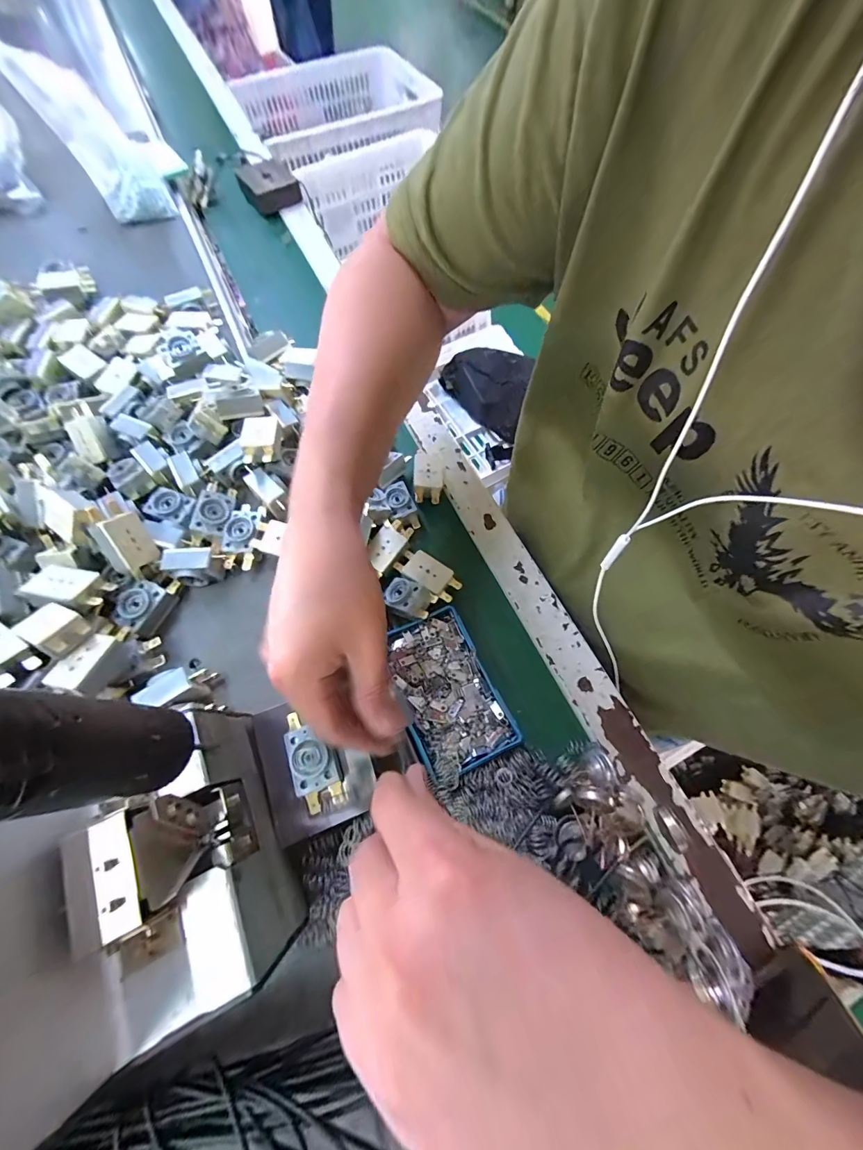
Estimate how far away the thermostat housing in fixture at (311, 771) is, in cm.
24.9
